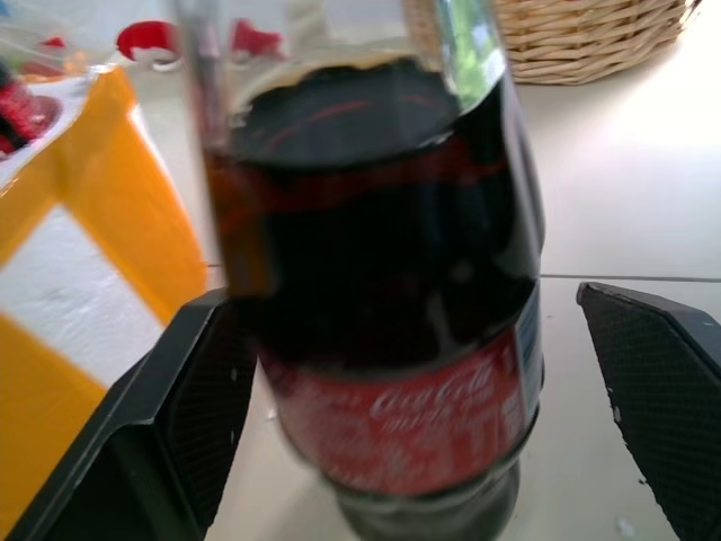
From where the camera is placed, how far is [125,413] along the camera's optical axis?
0.06 m

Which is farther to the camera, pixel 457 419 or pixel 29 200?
pixel 29 200

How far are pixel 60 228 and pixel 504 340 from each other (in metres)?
0.12

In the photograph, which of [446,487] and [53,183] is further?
[53,183]

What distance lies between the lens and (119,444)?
5.5 cm

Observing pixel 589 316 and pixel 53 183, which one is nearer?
pixel 589 316

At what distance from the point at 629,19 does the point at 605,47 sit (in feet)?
0.05

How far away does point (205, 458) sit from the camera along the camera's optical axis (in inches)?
2.62

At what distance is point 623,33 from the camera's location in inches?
9.33

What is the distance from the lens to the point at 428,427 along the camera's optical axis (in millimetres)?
67

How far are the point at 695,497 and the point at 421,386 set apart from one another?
0.04 meters

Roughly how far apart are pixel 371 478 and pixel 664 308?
0.06 m

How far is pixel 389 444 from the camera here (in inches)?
2.68

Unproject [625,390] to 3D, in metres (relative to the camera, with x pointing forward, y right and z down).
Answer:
(0.079, 0.047, 0.021)

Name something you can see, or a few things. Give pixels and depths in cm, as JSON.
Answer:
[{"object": "basket", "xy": [562, 40], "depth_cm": 23.8}]

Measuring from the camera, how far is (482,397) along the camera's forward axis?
0.229 feet

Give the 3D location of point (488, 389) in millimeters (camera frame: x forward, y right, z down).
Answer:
(70, 20, 19)

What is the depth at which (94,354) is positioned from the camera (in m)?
0.13
